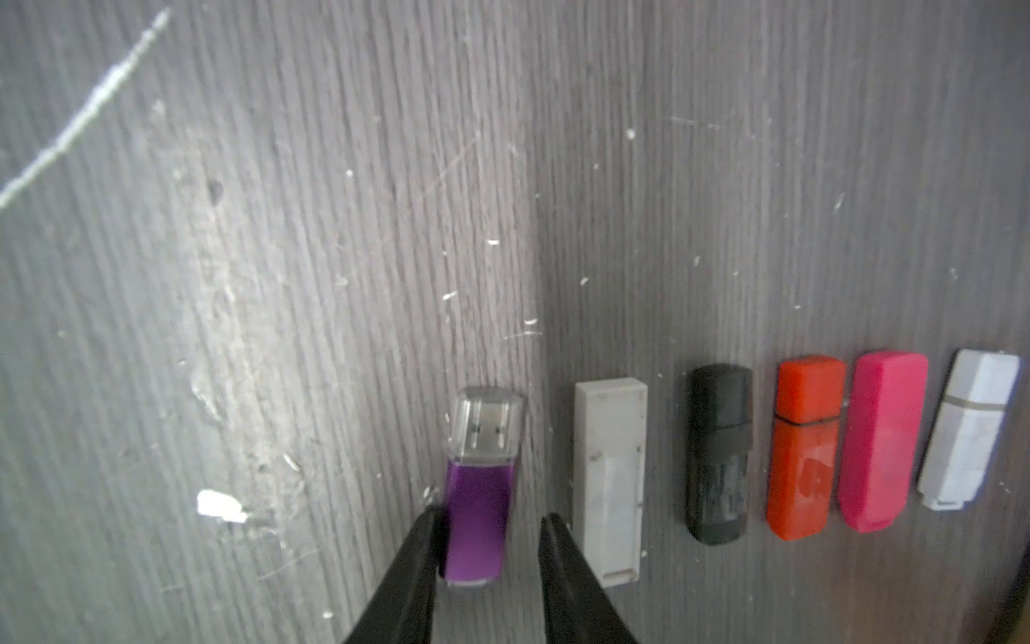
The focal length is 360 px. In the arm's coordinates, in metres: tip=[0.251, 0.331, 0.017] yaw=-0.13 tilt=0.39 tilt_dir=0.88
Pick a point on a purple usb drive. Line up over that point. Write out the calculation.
Purple usb drive: pixel (480, 497)
Spot straight below the gripper: (498, 531)
Error right in the picture: about -0.006 m
Error up in the picture: about 0.011 m
Picture right, in the arm's axes = (cos(yaw), sin(yaw)) = (cos(-0.13), sin(-0.13)) = (0.992, -0.130)
Picture up, in the arm's axes = (-sin(yaw), cos(yaw)) = (0.130, 0.992)
Move = error right * picture right + error up * picture up = -0.006 * (0.992, -0.130) + 0.011 * (0.130, 0.992) = (-0.005, 0.012) m
Goal = tip + move = (0.251, 0.331) + (-0.005, 0.012) = (0.246, 0.343) m
Length of the move = sqrt((-0.005)^2 + 0.012^2) = 0.013 m
Lined up before the move (within 0.02 m)? 0.013 < 0.02, so yes
